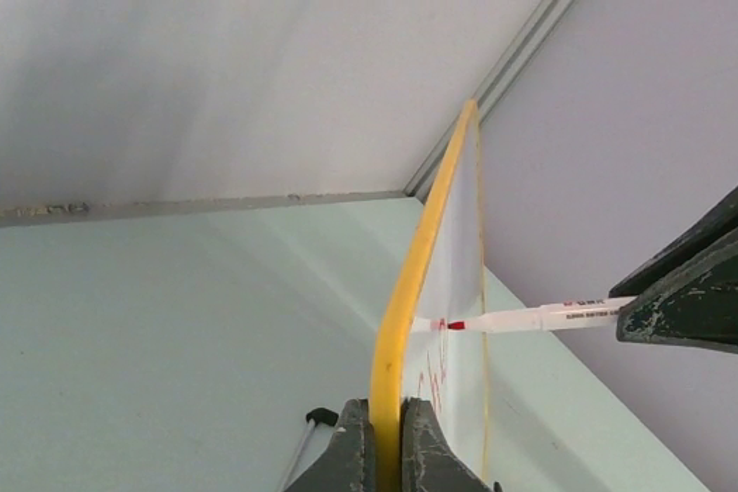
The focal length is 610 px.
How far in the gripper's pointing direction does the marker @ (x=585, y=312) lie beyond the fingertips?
75 mm
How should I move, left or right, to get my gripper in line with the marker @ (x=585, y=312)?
right
